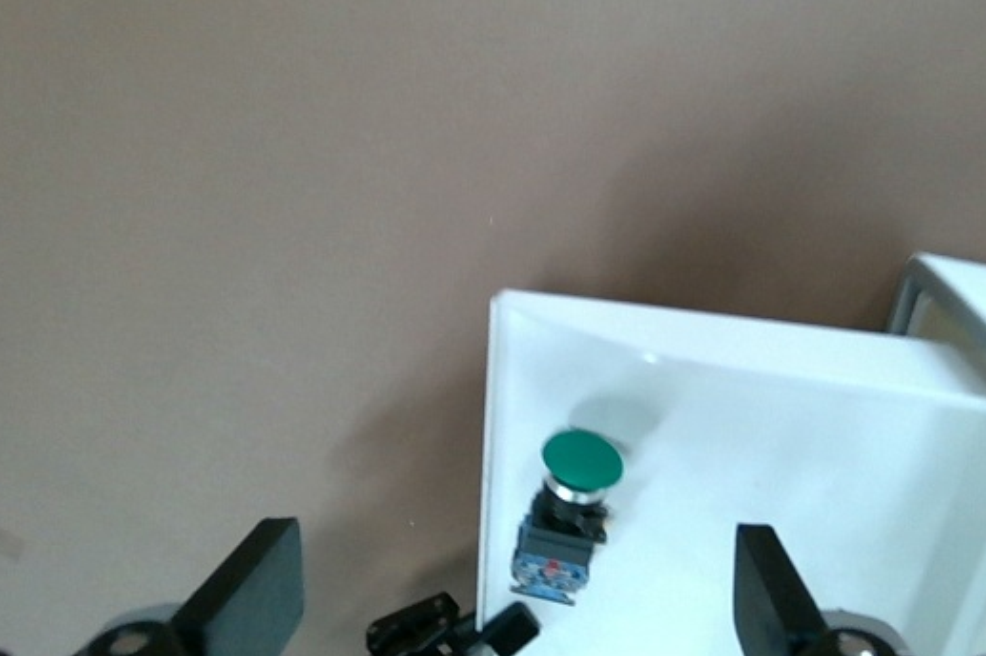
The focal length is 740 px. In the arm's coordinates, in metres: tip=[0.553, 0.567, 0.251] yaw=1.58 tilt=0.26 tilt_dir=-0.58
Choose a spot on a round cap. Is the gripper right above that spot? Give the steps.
Round cap: at (578, 456)
Spot straight below the gripper: (616, 232)
Error right in the picture ≈ -0.006 m
Error up in the picture ≈ -0.063 m
Picture right, in the arm's axes = (cos(yaw), sin(yaw)) = (cos(1.58), sin(1.58)) = (-0.009, 1.000)
Picture up, in the arm's axes = (-sin(yaw), cos(yaw)) = (-1.000, -0.009)
Move = error right × picture right + error up × picture up = -0.006 × (-0.009, 1.000) + (-0.063) × (-1.000, -0.009) = (0.063, -0.005) m
Target = tip + move = (0.553, 0.567) + (0.063, -0.005) = (0.616, 0.562) m
Length of the move = √(0.063² + (-0.005)²) = 0.063 m
Lined up (within 0.02 m)? 0.063 ≥ 0.02, so no
